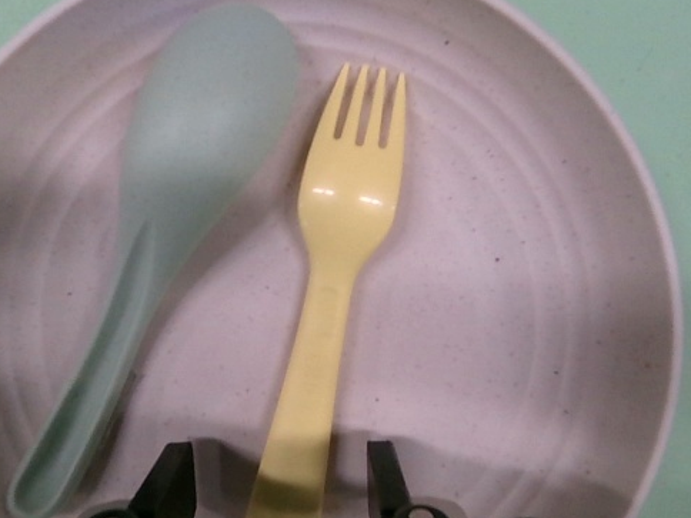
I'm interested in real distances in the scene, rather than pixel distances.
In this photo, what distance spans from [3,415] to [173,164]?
0.09m

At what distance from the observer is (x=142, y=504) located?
0.12 metres

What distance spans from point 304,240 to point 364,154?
0.03 metres

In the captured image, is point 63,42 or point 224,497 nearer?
point 63,42

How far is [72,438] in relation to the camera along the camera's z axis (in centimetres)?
14.8

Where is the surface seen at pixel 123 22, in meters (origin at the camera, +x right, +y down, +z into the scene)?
(-0.056, -0.060, 0.137)

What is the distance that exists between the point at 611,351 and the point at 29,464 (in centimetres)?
16.3

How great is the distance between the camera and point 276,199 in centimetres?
15.5

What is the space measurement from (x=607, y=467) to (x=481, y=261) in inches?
2.54

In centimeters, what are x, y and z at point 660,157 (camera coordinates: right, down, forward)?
(9.2, -3.0, 16.7)

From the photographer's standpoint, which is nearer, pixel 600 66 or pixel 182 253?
pixel 182 253

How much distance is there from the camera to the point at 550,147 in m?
0.15

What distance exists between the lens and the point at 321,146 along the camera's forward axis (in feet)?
0.48

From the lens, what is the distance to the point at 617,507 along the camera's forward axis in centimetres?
14.6

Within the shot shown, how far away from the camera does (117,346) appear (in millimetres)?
147

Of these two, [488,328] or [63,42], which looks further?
[488,328]

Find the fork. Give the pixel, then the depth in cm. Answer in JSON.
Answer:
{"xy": [334, 308], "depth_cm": 15.2}

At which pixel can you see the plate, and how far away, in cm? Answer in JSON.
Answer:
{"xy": [527, 308], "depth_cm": 16.2}

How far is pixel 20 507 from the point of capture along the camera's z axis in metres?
0.14
